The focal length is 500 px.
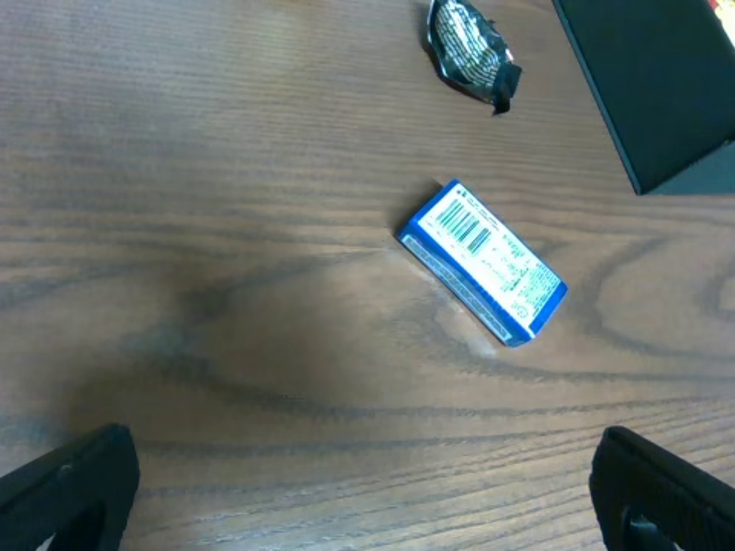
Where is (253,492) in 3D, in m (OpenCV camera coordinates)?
(-0.042, 0.079, 0.181)

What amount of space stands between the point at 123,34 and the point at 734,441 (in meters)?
0.37

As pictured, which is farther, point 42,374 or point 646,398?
point 646,398

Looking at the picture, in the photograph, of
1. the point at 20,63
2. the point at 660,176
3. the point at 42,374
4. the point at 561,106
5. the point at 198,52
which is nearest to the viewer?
the point at 42,374

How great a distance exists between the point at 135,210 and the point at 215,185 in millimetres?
35

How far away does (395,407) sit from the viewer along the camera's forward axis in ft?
0.69

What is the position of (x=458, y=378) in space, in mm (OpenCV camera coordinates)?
(41, 47, 225)

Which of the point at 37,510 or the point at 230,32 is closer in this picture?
the point at 37,510

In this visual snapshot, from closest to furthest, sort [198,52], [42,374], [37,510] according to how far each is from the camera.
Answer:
[37,510]
[42,374]
[198,52]

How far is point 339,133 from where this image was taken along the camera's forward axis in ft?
0.83

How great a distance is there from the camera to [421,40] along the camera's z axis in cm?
30.0

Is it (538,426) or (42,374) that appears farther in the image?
(538,426)

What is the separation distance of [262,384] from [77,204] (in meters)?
0.10

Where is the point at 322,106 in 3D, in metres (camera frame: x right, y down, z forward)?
(-0.023, -0.088, 0.257)

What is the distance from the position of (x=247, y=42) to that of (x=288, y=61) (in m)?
0.02

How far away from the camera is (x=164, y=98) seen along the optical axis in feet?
0.75

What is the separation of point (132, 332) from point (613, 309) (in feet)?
0.78

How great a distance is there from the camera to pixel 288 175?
0.771ft

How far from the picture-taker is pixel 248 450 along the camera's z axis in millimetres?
186

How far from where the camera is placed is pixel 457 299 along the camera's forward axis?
24.0 centimetres

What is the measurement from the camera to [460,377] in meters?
0.23

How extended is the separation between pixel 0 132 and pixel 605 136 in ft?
1.08

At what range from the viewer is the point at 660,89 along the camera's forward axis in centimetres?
29.4
